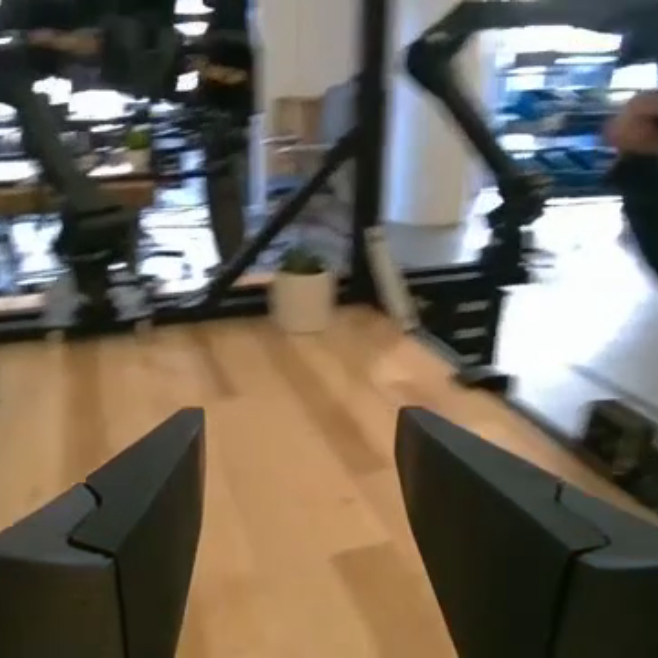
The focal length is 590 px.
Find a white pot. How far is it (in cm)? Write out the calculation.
Location: (302, 298)
Edges: (269, 303), (333, 303)
Size in the image = 333 - 269 = 64 px
True size ≈ 8.2 cm
Depth = focal length · true size / size in the image = 590 · 8.2 / 64 = 75.6 cm
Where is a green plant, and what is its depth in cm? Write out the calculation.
Location: (302, 262)
Edges: (283, 257), (326, 263)
Size in the image = √((326 - 283)² + (263 - 257)²) = 43 px
True size ≈ 5.6 cm
Depth = focal length · true size / size in the image = 590 · 5.6 / 43 = 76.8 cm
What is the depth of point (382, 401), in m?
0.59
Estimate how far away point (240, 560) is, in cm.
39.4
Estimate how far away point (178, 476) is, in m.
0.08
